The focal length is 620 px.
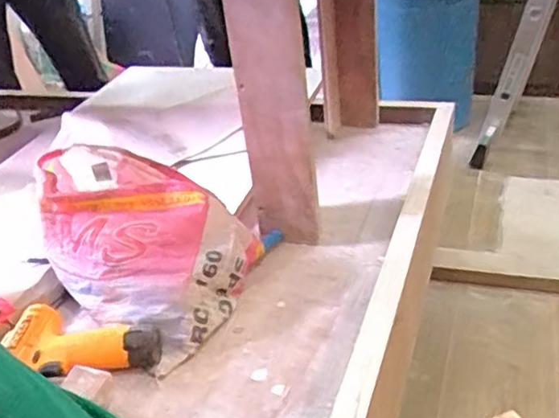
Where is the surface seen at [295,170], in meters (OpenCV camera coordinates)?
(0.024, -0.059, 0.938)

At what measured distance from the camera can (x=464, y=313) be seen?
139.8cm

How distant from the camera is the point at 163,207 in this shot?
0.887 meters

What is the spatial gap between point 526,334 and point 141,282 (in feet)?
2.862

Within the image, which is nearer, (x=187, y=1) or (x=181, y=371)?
(x=181, y=371)

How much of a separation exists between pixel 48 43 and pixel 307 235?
4.472ft

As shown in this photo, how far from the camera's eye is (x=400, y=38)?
242.0cm

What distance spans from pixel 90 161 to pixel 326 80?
23.30 inches

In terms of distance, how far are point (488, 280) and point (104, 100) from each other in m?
1.152

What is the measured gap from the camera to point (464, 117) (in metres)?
2.743

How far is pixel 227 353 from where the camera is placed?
0.795 meters

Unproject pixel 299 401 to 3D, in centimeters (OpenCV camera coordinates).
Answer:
(2.3, 22.3, 71.6)

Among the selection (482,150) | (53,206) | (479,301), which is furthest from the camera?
(482,150)

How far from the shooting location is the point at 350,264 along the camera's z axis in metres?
0.948

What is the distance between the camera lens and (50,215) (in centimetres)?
87.1

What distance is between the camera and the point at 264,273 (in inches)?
37.65

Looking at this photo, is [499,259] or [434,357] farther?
[499,259]

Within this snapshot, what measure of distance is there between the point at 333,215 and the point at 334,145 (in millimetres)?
338

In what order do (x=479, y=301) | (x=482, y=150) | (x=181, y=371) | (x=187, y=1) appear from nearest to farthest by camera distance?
1. (x=181, y=371)
2. (x=479, y=301)
3. (x=482, y=150)
4. (x=187, y=1)

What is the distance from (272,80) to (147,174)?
9.97 inches

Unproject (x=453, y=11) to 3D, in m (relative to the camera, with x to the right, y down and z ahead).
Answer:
(0.628, -0.713, 2.223)

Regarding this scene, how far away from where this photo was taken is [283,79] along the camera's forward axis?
87.2 centimetres

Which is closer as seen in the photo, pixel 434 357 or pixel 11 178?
pixel 434 357
